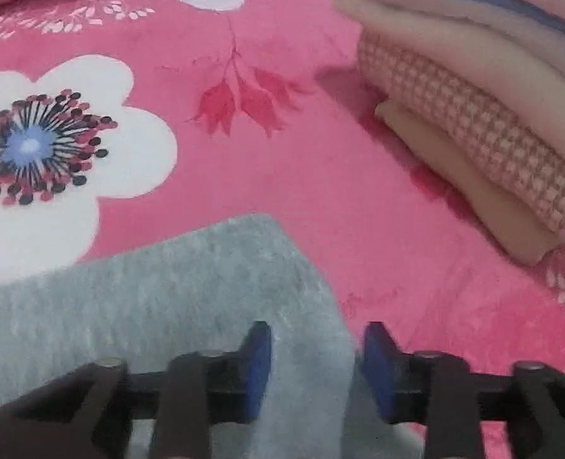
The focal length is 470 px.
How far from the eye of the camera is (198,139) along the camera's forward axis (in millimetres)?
373

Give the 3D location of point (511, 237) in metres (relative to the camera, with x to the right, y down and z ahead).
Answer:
(0.189, 0.007, 0.358)

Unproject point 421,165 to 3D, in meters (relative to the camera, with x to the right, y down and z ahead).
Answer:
(0.131, -0.061, 0.431)

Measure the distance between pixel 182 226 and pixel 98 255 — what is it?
0.061 m

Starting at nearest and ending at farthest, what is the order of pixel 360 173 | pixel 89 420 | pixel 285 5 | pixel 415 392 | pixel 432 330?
pixel 89 420, pixel 415 392, pixel 432 330, pixel 360 173, pixel 285 5

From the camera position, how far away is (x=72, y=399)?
80mm

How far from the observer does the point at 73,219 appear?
0.944 feet

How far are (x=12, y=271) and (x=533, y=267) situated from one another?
15.24 inches

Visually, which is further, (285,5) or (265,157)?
(285,5)

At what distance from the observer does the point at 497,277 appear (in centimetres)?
33.9

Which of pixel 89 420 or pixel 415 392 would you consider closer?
pixel 89 420

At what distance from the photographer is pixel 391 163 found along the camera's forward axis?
421 millimetres

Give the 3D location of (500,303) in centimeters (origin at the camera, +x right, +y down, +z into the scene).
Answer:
(16.0, 5.5, 31.9)

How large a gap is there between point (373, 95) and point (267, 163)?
0.190 meters

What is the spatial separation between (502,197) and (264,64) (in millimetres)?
281

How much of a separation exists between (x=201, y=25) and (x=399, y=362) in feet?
1.655

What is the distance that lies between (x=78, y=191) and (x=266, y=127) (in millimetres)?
177

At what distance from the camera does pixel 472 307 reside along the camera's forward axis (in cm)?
31.1

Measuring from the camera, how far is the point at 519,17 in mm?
278

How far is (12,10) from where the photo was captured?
0.441m

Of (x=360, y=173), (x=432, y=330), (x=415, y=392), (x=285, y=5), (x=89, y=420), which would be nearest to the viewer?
(x=89, y=420)

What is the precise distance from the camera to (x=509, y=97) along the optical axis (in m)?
0.312

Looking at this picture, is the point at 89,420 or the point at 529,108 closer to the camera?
the point at 89,420
